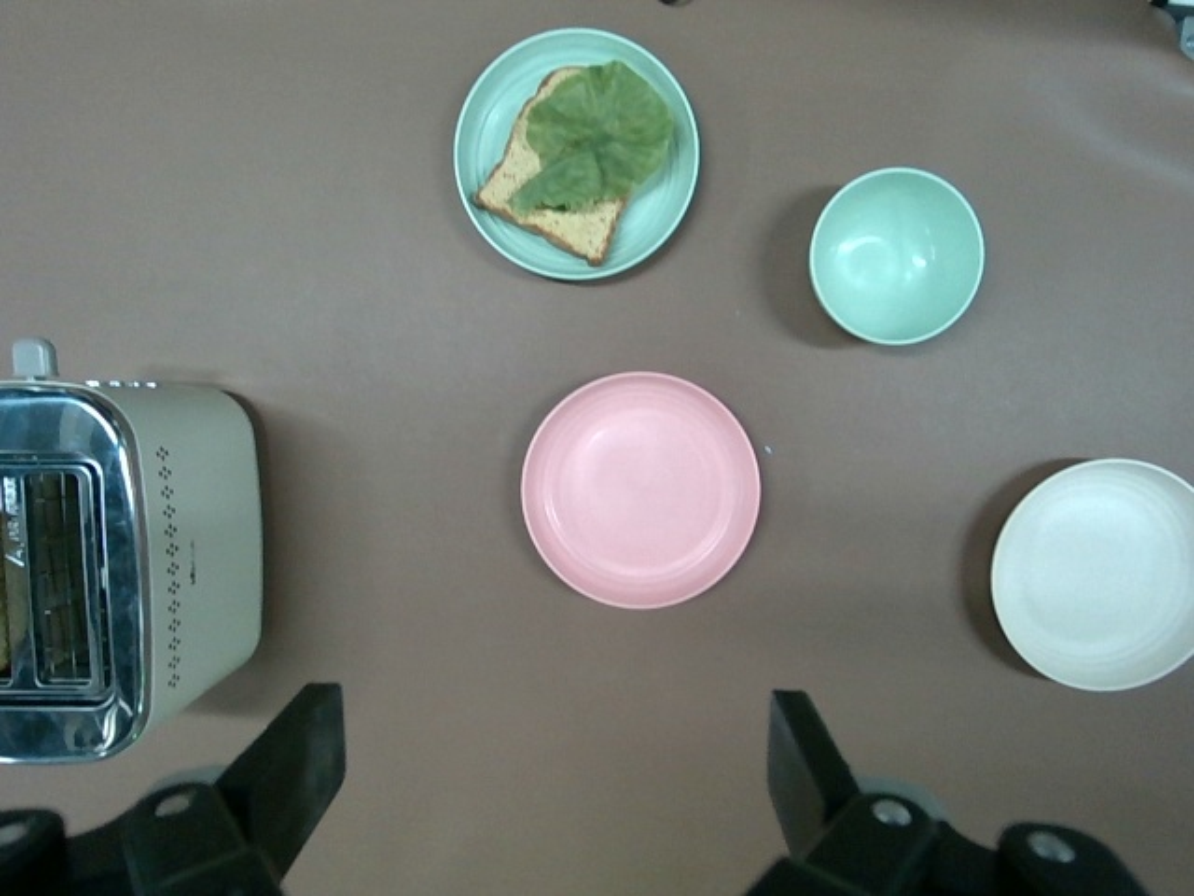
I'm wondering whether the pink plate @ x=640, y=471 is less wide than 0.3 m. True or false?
true
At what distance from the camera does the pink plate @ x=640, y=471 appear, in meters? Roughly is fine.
0.63 m
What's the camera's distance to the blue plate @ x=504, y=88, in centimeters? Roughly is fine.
60 cm
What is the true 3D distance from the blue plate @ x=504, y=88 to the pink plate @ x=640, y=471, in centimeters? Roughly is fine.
34 cm
